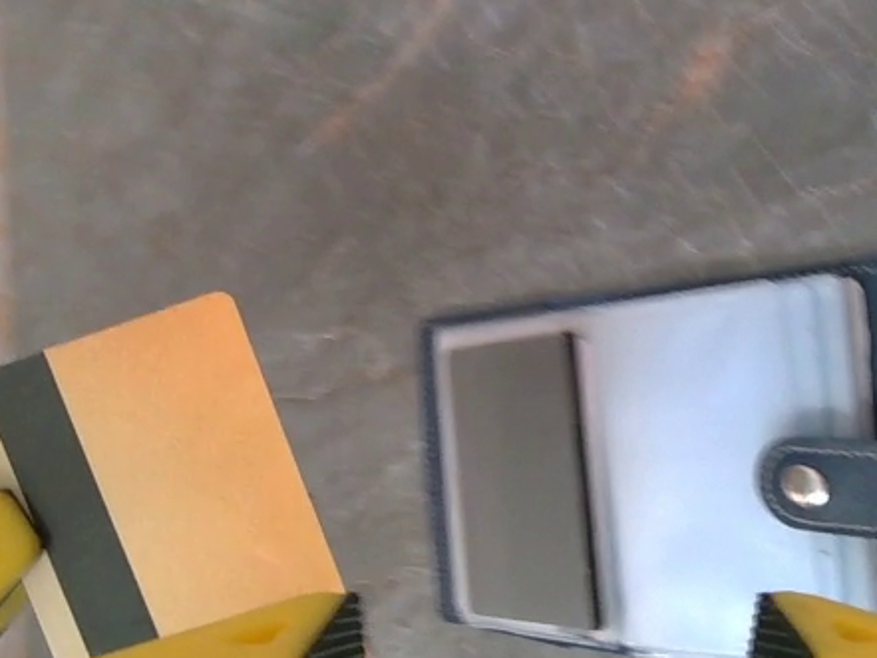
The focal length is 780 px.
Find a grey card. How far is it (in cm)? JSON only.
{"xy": [524, 484], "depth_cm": 23.4}
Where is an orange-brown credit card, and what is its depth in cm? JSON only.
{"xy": [152, 484], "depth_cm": 14.4}
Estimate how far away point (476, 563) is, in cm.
24.6
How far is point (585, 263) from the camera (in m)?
0.233
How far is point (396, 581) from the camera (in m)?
0.287
